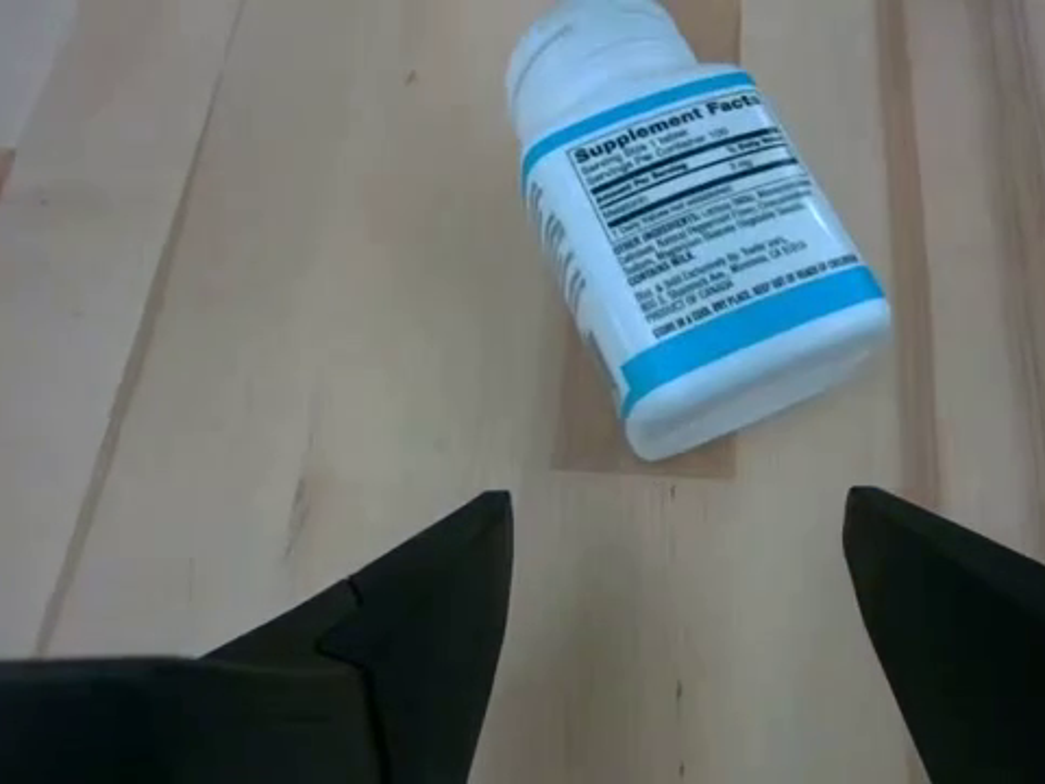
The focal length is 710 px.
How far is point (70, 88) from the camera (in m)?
0.18
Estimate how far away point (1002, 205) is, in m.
0.17
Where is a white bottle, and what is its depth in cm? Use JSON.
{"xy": [721, 290], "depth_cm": 11.2}
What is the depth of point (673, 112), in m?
0.12
